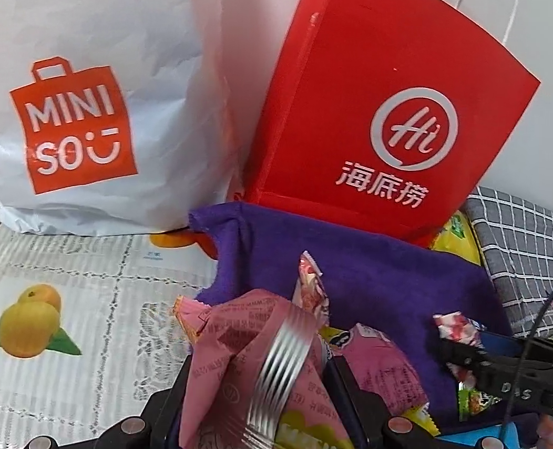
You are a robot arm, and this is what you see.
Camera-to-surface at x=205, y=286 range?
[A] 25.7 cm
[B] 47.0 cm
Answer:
A
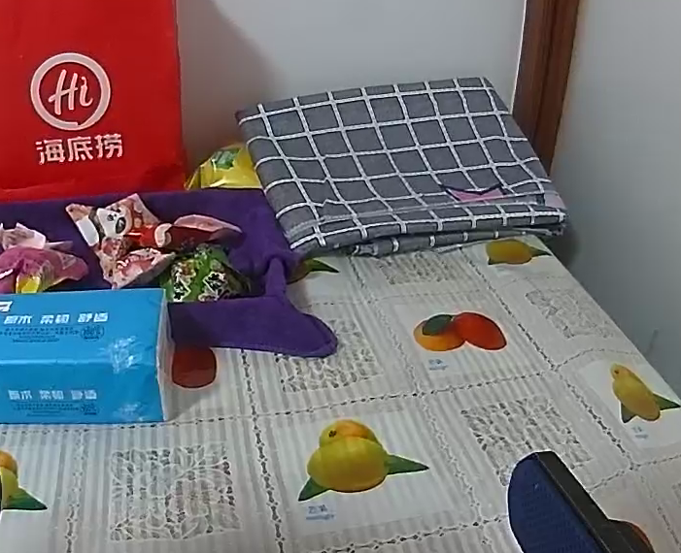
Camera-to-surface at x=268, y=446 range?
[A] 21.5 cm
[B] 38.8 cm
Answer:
B
